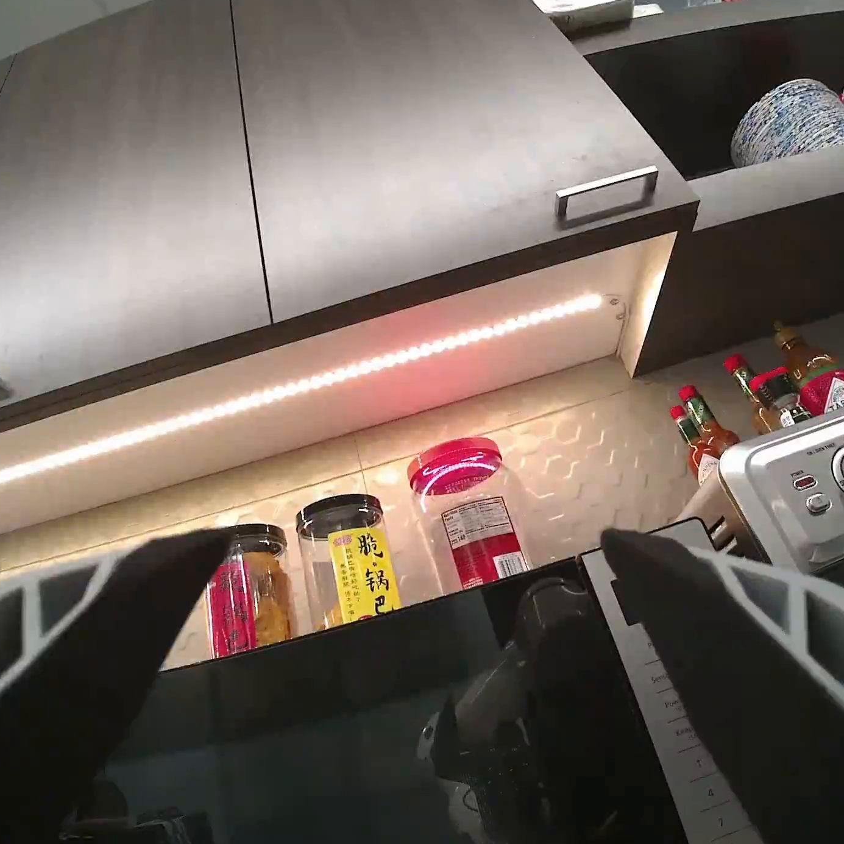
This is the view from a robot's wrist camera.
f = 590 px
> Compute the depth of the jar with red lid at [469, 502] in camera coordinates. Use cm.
66.1
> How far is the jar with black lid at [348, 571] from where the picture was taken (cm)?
58.3
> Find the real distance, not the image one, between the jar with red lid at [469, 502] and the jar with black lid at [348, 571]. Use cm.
15.8
